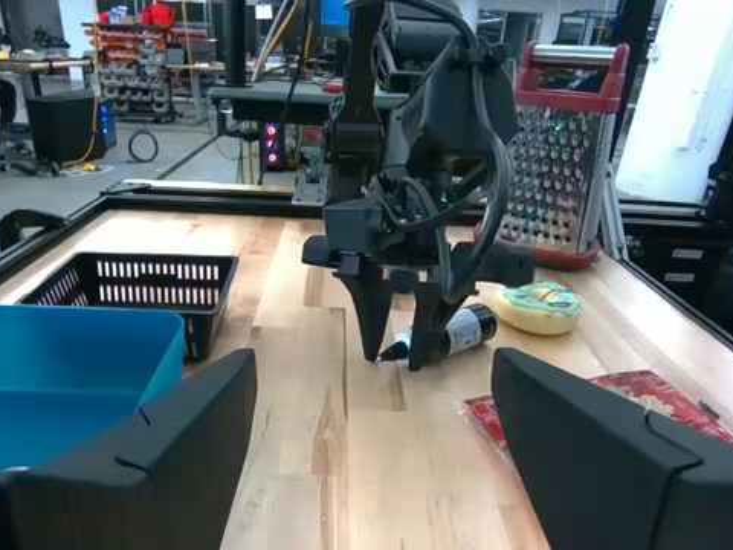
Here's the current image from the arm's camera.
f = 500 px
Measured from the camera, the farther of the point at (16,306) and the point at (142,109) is the point at (142,109).
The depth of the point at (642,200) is 893mm.
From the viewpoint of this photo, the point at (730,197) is 803mm away.
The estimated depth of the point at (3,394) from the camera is 332mm.
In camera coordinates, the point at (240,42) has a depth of 1061mm.
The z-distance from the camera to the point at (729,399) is 412mm.
